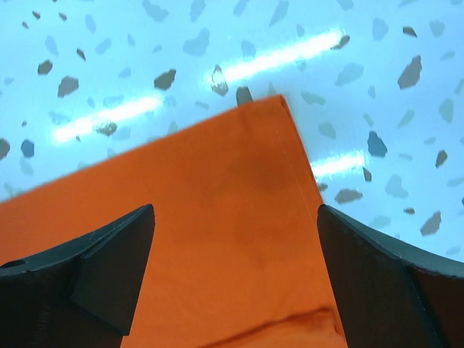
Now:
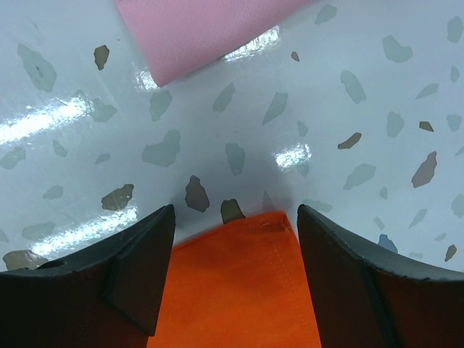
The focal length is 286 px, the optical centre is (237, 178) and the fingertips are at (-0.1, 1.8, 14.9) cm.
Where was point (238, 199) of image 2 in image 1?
[249, 87]
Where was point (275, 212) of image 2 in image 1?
[277, 99]
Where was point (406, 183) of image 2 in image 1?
[392, 84]
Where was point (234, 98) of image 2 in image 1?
[250, 4]
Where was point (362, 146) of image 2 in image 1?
[351, 48]
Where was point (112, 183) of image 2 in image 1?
[162, 68]
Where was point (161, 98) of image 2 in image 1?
[198, 4]
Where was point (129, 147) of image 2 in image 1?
[174, 41]
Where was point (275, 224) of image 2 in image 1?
[276, 108]
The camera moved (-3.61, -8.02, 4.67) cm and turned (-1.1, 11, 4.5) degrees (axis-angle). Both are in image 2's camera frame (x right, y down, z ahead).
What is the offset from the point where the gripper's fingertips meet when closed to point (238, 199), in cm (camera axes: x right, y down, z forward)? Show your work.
Same point in image 1: (249, 87)
Lens distortion: small
Without the rotation = (249, 87) rotated by (1.1, -11, -4.5) degrees = (186, 81)
Shift in y = 81 - 199 = -118 px
Pixels from centre = 81 - 178 = -97 px
Depth = (focal length * move down - pixels from centre * move ahead) / shift = (286 * (-8.02) - (-97) * 4.67) / (-118) = (-2293.72 - (-452.99)) / (-118) = -1840.73 / (-118) = 15.6 cm
Right of the camera = (x - centre x) * depth / focal length = (238 - 237) * 15.6 / 286 = 0.1 cm
Down from the camera = (y - centre y) * depth / focal length = (199 - 178) * 15.6 / 286 = 1.1 cm
From the fingertips = (right, down, depth) - fingertips = (0.1, 1.1, 15.6) - (-0.1, 1.8, 14.9) = (0.2, -0.7, 0.7) cm
Would the fingertips close on that exact spot? maybe
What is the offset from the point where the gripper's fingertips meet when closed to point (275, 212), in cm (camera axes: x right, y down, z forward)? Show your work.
Same point in image 1: (277, 99)
Lens distortion: small
Without the rotation = (277, 99) rotated by (1.1, -11, -4.5) degrees = (215, 93)
Shift in y = 93 - 212 = -119 px
Pixels from centre = 93 - 178 = -85 px
Depth = (focal length * move down - pixels from centre * move ahead) / shift = (286 * (-8.02) - (-85) * 4.67) / (-119) = (-2293.72 - (-396.95)) / (-119) = -1896.77 / (-119) = 15.9 cm
Right of the camera = (x - centre x) * depth / focal length = (275 - 237) * 15.9 / 286 = 2.1 cm
Down from the camera = (y - centre y) * depth / focal length = (212 - 178) * 15.9 / 286 = 1.9 cm
From the fingertips = (right, down, depth) - fingertips = (2.1, 1.9, 15.9) - (-0.1, 1.8, 14.9) = (2.2, 0.1, 1.0) cm
Would the fingertips close on that exact spot? maybe
